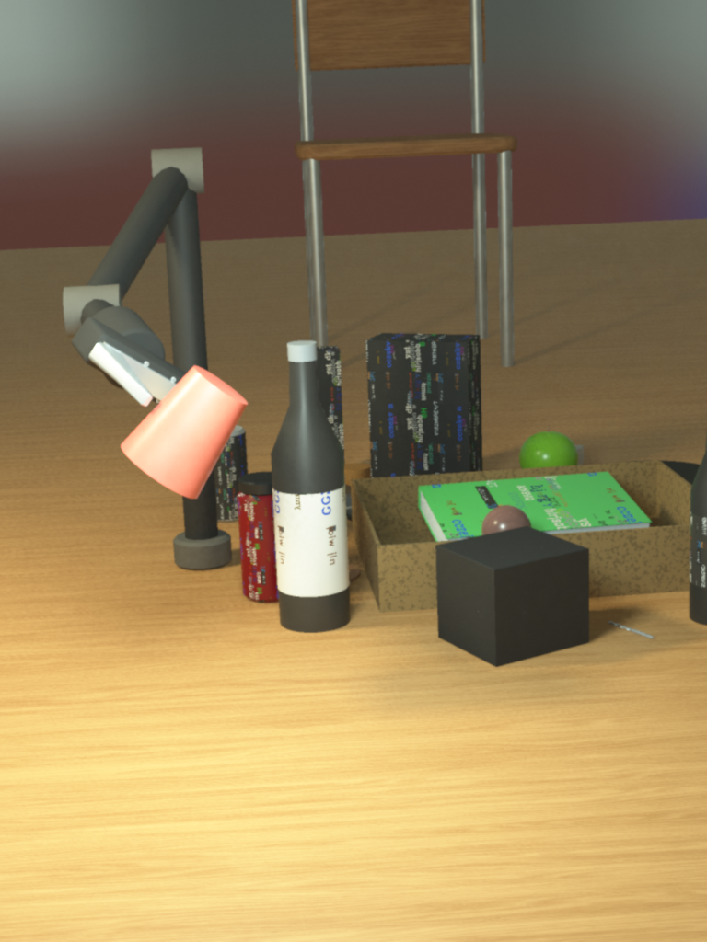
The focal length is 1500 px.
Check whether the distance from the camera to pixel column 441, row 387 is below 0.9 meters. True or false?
False

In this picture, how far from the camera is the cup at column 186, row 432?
Around 1.33 meters.

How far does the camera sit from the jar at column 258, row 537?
Approximately 1.65 meters.

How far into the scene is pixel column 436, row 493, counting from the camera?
Maybe 1.82 meters.

